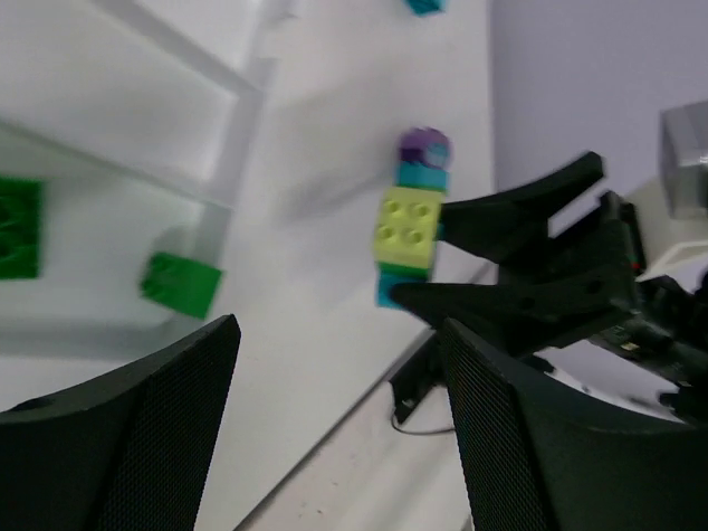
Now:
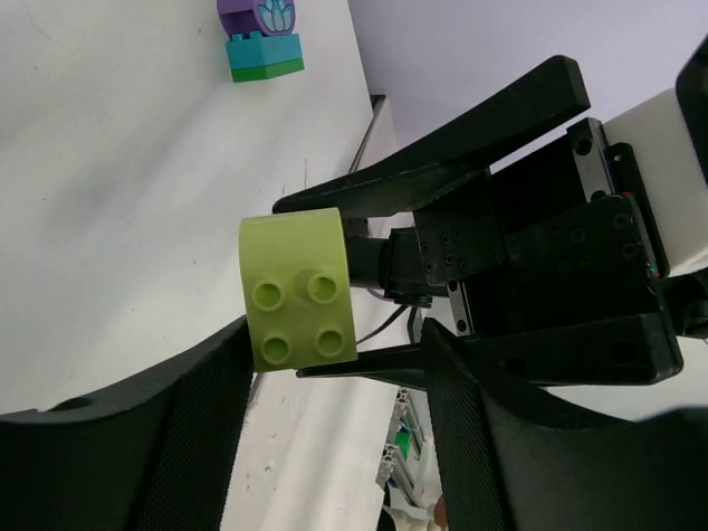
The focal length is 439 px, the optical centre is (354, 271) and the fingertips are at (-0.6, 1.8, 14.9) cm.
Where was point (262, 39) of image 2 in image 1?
[421, 167]
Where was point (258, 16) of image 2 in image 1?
[423, 153]
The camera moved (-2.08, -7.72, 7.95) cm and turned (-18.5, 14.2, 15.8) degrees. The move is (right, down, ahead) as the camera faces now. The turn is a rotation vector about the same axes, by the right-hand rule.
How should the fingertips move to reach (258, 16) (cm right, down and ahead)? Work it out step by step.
Match in image 1: (423, 153)
Lens distortion: small, but the shift is too small to rely on once the turn is undone
Depth ≈ 31.3 cm
Right of the camera ≈ -7.0 cm
Down from the camera ≈ -18.4 cm
From the fingertips = (right, down, depth) − fingertips = (-7.0, -18.4, 31.3) − (-0.6, 1.8, 14.9) = (-6.4, -20.2, 16.4) cm
Between the fingers? no
